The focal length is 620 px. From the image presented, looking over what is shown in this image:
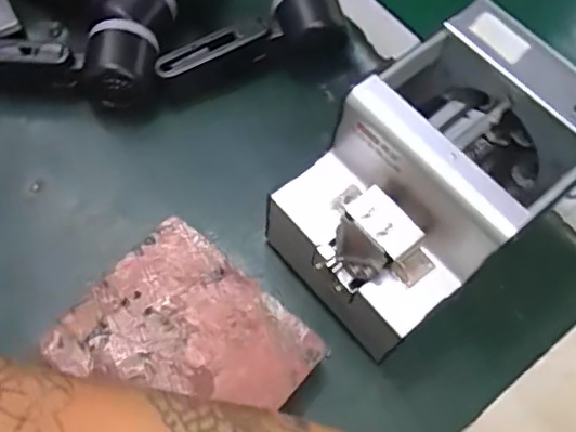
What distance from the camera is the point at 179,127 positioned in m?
0.527

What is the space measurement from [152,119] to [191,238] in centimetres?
13.9

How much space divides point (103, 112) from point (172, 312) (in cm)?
20.1

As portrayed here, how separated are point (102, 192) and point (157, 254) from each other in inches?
4.17

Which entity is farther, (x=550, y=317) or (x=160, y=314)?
(x=550, y=317)

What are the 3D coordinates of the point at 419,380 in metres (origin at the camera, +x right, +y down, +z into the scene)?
(0.095, 0.119, 0.463)

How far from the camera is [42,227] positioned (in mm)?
500

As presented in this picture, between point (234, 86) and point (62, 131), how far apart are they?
154 mm

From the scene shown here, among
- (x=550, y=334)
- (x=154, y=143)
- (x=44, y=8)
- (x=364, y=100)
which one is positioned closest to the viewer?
(x=364, y=100)

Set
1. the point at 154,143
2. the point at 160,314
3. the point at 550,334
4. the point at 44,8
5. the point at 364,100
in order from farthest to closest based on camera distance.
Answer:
the point at 44,8 > the point at 154,143 > the point at 550,334 > the point at 160,314 > the point at 364,100

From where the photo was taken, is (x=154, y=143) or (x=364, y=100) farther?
(x=154, y=143)

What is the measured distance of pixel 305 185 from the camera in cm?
42.3

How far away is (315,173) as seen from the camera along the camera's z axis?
1.400 ft

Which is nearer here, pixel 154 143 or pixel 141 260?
pixel 141 260

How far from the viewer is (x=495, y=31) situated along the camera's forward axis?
394 millimetres

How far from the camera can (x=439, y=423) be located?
44.7 centimetres

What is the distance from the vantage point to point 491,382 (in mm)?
456

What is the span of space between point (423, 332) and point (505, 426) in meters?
0.081

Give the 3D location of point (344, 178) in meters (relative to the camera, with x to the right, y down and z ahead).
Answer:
(0.038, -0.026, 0.429)

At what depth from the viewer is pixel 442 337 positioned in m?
0.473

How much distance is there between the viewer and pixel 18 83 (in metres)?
0.516

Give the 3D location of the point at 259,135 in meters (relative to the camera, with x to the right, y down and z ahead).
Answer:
(-0.025, -0.068, 0.524)

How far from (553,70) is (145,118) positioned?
0.317 m
